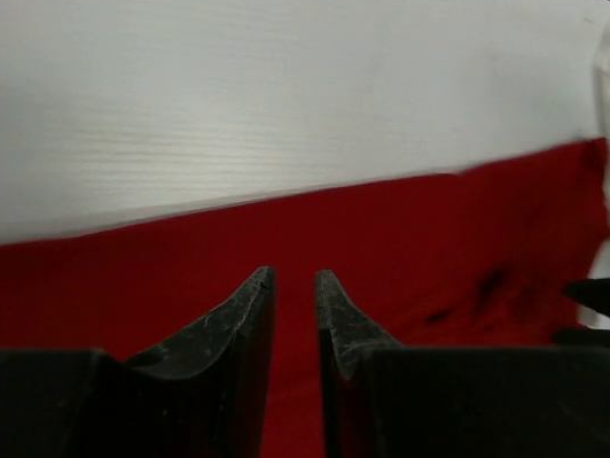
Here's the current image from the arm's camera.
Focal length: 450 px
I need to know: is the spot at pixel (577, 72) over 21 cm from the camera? Yes.
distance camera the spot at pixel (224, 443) 7 cm.
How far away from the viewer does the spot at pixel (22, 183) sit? 19 cm.
